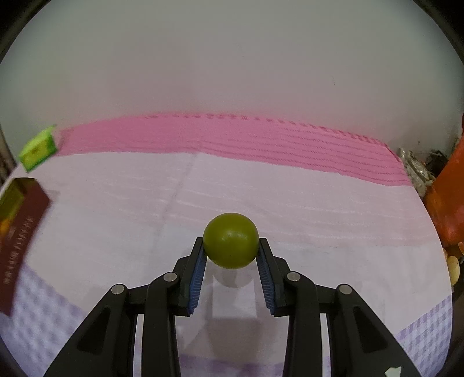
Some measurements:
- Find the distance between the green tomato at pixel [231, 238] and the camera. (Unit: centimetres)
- The camera is 10 cm from the green tomato at pixel [231, 238].
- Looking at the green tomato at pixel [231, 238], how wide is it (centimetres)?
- The green tomato at pixel [231, 238]: about 3 cm.
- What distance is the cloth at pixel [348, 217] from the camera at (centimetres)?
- Somewhere near 19 cm.
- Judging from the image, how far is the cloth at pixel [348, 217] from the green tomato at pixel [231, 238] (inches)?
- ~7 in
